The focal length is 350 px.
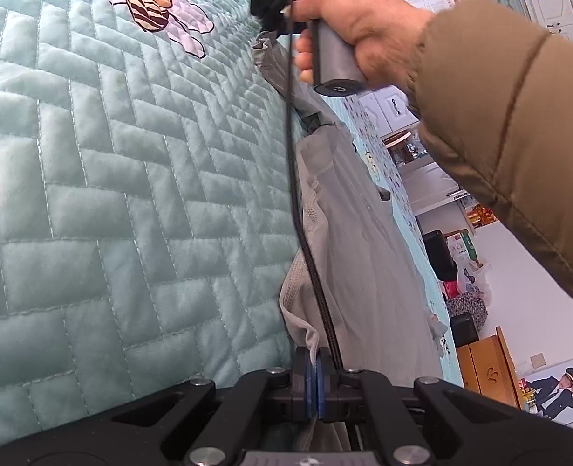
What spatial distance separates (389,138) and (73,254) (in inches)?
107.92

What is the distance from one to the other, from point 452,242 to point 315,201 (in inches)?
97.96

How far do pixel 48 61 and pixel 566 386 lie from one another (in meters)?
2.368

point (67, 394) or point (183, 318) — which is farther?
point (183, 318)

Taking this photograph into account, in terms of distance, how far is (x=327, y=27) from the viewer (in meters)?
0.247

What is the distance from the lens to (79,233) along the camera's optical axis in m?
0.084

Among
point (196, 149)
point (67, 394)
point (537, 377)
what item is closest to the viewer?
point (67, 394)

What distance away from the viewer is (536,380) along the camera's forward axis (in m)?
1.542

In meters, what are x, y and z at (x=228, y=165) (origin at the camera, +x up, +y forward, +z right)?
(0.035, 0.177, -0.030)

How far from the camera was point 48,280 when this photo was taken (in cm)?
6.9

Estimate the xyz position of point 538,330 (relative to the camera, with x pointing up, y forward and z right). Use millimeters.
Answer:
(-595, 1750, 1638)

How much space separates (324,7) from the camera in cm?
22.9

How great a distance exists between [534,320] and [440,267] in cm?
77.1

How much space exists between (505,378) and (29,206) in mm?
1744

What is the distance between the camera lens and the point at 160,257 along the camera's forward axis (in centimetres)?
10.9

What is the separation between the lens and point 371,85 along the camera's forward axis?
9.90 inches

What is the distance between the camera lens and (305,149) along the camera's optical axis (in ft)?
0.965

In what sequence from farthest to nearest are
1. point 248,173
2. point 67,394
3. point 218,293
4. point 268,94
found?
point 268,94
point 248,173
point 218,293
point 67,394

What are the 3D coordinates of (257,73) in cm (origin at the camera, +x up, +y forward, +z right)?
(14.7, 29.5, -2.8)

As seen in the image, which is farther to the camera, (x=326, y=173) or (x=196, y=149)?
(x=326, y=173)

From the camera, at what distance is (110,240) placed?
9.3 cm

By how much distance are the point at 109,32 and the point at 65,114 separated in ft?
0.218

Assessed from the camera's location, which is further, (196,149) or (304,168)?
(304,168)
